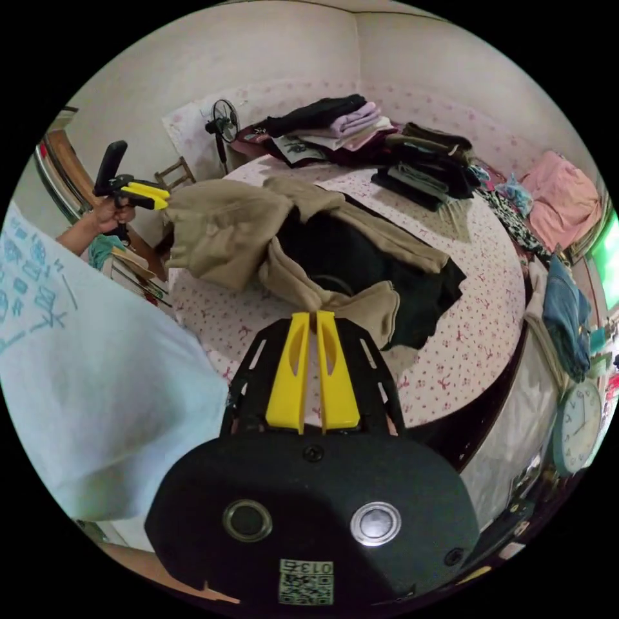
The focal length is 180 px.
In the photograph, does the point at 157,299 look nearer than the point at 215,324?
No

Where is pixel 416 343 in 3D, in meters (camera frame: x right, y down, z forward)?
(0.201, 0.055, 0.302)

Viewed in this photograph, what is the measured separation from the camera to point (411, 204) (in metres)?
0.472

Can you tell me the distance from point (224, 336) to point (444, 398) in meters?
0.460

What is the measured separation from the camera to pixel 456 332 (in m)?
0.307

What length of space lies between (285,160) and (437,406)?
92.9 centimetres

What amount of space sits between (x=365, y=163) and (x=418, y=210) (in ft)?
1.086

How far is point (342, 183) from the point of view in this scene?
53.7 centimetres

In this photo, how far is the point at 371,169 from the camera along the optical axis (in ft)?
1.881

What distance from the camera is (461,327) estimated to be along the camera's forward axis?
1.014 ft

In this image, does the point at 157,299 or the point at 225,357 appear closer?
the point at 225,357

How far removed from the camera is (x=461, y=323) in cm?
31.2

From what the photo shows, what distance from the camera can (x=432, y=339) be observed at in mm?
309

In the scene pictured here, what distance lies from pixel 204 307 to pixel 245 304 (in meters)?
0.114

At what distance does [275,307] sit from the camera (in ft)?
1.206

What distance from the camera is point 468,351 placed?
28.9 cm

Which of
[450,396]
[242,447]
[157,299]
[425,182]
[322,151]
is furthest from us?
[157,299]

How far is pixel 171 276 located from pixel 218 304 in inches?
8.99

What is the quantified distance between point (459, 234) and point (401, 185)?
24.9 centimetres

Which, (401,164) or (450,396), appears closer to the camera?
(450,396)

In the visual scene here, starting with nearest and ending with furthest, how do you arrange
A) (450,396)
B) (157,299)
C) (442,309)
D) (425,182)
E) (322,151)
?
1. (450,396)
2. (442,309)
3. (425,182)
4. (322,151)
5. (157,299)

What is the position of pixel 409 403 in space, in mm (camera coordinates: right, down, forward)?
(179, 161, 270)

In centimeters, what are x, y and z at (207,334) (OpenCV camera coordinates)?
(-22.5, 4.6, 35.9)
